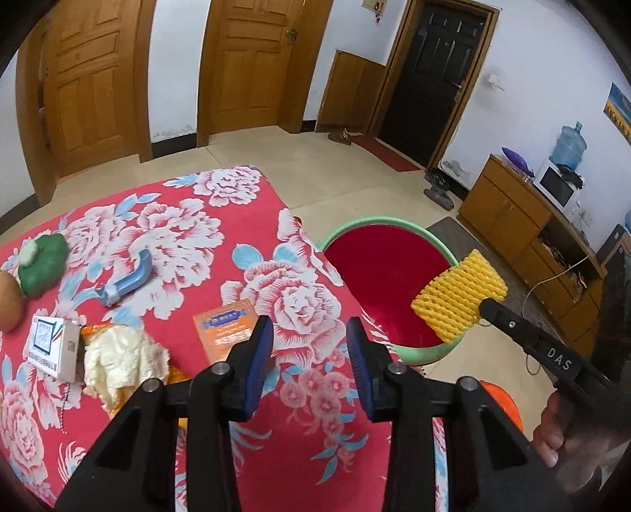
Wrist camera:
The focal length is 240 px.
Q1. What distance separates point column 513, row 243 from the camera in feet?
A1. roughly 4.1 feet

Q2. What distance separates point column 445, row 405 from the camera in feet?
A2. roughly 0.2 feet

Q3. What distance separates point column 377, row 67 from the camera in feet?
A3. roughly 6.0 feet

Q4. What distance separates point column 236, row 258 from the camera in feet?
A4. roughly 0.8 feet

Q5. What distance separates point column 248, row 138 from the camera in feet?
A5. roughly 5.8 feet

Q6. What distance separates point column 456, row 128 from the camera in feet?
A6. roughly 5.6 feet

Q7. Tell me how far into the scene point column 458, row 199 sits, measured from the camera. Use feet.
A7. roughly 6.3 feet

